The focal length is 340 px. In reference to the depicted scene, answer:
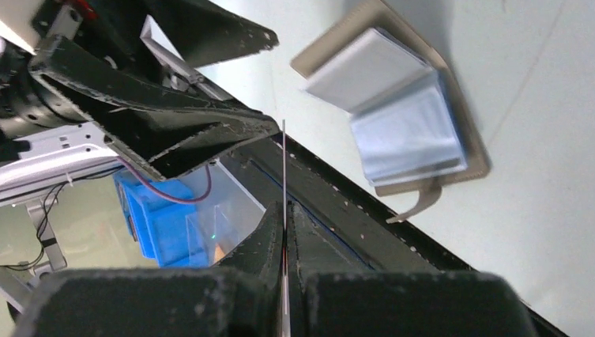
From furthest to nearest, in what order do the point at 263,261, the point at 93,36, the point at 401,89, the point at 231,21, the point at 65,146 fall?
the point at 65,146, the point at 401,89, the point at 231,21, the point at 93,36, the point at 263,261

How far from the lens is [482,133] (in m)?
0.239

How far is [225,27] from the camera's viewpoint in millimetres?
240

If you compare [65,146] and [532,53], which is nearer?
[532,53]

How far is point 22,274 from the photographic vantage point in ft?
2.586

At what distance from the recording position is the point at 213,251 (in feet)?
2.499

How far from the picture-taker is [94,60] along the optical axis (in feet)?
0.521

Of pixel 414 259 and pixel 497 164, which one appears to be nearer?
pixel 497 164

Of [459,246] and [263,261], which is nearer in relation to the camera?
[263,261]

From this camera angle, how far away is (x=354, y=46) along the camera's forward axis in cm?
23.6

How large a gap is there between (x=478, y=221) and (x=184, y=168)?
21.8 cm

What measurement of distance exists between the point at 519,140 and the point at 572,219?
57 mm

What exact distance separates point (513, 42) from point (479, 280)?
0.739 feet

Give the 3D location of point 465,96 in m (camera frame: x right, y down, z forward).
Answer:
(0.117, -0.050, 0.241)

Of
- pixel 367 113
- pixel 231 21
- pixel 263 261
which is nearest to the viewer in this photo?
pixel 263 261

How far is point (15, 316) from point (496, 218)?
0.822 metres

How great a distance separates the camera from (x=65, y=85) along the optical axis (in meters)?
0.151

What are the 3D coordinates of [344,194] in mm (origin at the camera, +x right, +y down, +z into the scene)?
(51, 28, 371)

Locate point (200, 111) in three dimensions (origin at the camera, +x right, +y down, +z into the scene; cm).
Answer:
(-5.3, -3.1, 18.5)

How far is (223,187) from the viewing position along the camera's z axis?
0.618 meters

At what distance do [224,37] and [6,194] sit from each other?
72.7cm

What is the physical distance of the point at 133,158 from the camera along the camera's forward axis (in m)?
0.193
